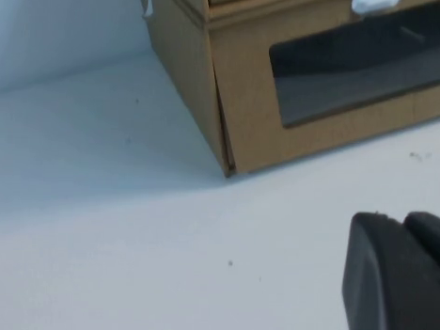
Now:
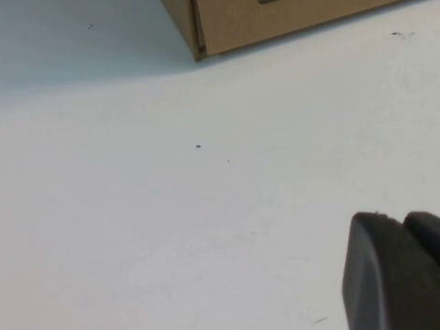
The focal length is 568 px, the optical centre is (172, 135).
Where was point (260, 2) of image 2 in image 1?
[285, 127]
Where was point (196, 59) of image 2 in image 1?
[227, 175]
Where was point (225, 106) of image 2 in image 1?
[254, 224]
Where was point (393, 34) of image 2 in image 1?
[411, 154]
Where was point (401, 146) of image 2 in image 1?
hidden
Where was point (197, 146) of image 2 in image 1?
[229, 264]
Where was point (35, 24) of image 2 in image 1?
[77, 138]
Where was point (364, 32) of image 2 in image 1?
[383, 153]
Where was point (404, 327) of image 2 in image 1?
on the gripper
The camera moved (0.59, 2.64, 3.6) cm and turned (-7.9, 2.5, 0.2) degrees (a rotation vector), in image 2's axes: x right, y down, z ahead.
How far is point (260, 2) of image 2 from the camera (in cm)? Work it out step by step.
In image 1: (285, 127)
Lens distortion: small
Corrected for the turn = (285, 127) rotated by (7.9, -2.5, -0.2) degrees = (260, 48)
Parallax in y = 48 − 2 = 46 px
Pixels from centre = 48 − 135 = -87 px
Depth = (focal length × move down − pixels from centre × move ahead) / parallax = (568 × 2.64 − (-87) × 3.6) / 46 = (1499.52 − (-313.2)) / 46 = 1812.72 / 46 = 39.4 cm
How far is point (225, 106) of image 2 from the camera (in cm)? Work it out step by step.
In image 1: (254, 224)
Lens distortion: small
Corrected for the turn = (254, 224) rotated by (7.9, -2.5, -0.2) degrees = (228, 144)
Parallax in y = 144 − 106 = 38 px
Pixels from centre = 144 − 135 = 9 px
Depth = (focal length × move down − pixels from centre × move ahead) / parallax = (568 × 2.64 − 9 × 3.6) / 38 = (1499.52 − 32.4) / 38 = 1467.12 / 38 = 38.6 cm
